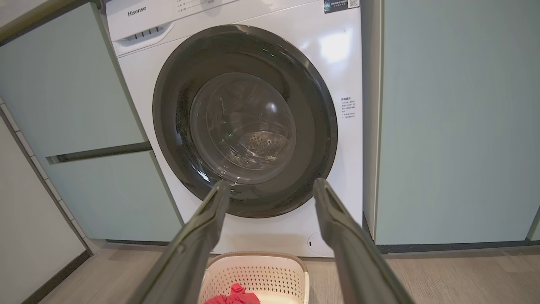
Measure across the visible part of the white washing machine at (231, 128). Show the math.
Actual span ≈ 59.3 cm
Edge pixels: (144, 128), (361, 128)
Span in pixels = 361 − 144 = 217 px
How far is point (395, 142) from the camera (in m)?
0.49
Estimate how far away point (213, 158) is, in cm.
61.8
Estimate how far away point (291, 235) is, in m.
0.67
